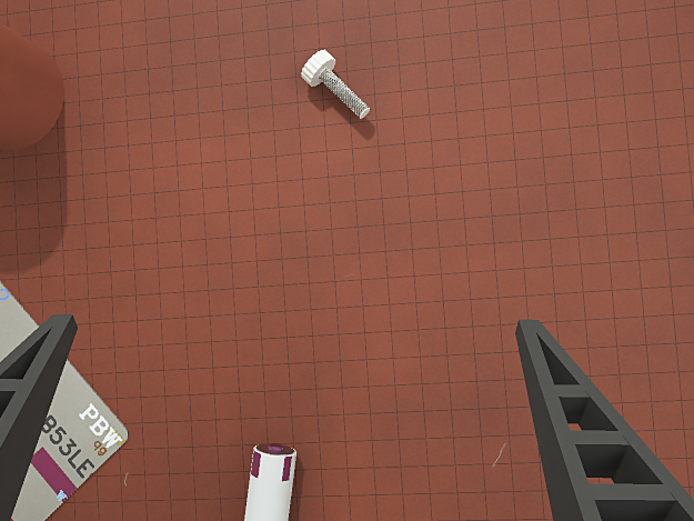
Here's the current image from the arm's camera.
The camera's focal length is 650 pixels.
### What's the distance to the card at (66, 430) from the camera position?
9.2 inches

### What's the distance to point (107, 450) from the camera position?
9.1 inches

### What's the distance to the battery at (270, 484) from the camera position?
8.2 inches

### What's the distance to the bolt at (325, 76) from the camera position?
8.5 inches

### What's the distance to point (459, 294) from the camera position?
8.5 inches

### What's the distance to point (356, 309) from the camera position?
8.7 inches

